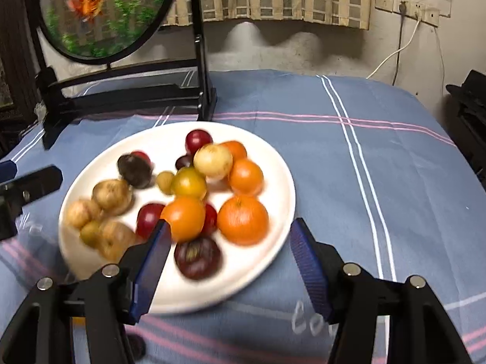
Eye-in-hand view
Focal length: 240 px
If the image is rotated 180 degrees, which side of the pale yellow fruit near 213,161 does the dark mangosteen end up on: right or left?
Right
Suppose the pale yellow fruit near 213,161 is pushed on its right side, camera view. Does it slide toward the small dark fruit near 136,346?
Yes
On a centred gripper, which side is a bumper pad against the dark mangosteen least needed, left or right?
Right
